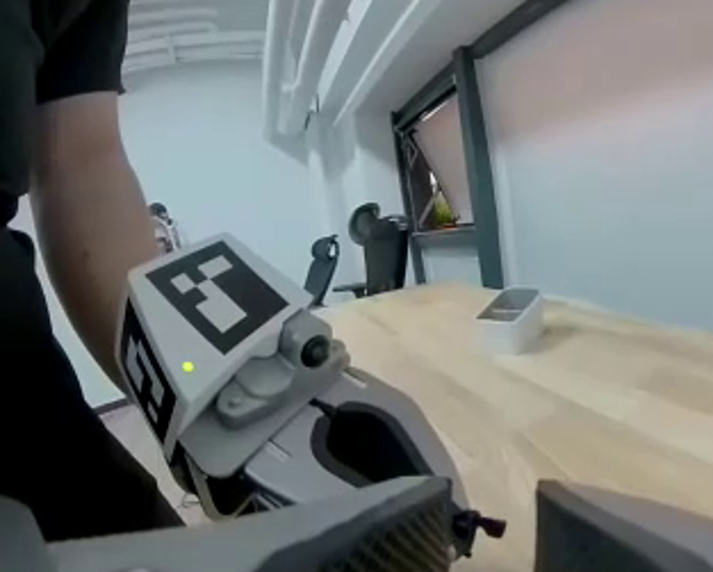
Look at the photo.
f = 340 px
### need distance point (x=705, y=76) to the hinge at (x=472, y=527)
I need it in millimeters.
1150 mm

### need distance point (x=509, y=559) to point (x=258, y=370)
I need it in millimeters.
218 mm

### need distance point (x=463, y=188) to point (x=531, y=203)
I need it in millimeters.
799 mm

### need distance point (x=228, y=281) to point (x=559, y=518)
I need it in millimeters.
176 mm

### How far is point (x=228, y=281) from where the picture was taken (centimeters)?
18.5 cm

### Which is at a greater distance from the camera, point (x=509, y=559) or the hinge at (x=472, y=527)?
Point (x=509, y=559)

